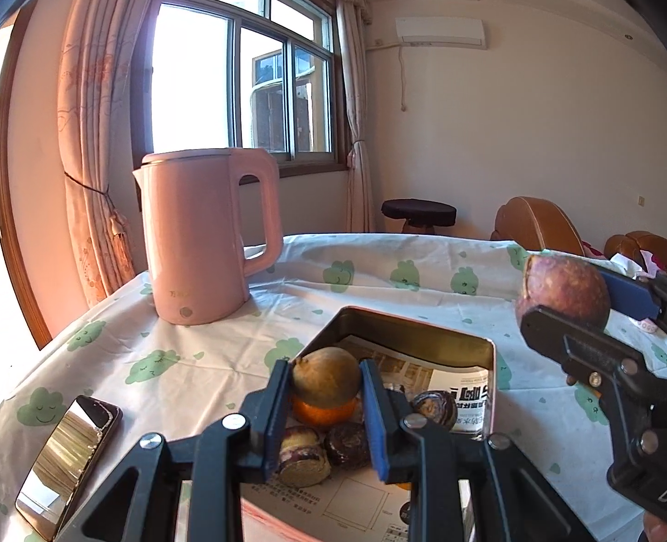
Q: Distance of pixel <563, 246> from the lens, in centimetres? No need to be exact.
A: 99 centimetres.
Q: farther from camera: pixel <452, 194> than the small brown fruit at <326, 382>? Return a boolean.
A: True
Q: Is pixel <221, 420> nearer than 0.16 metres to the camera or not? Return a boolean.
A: True
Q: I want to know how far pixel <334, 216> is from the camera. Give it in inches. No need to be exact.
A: 87 inches.
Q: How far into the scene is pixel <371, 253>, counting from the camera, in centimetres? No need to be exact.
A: 41 centimetres.
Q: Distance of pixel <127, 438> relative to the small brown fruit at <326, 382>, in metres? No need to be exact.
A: 0.20 metres.
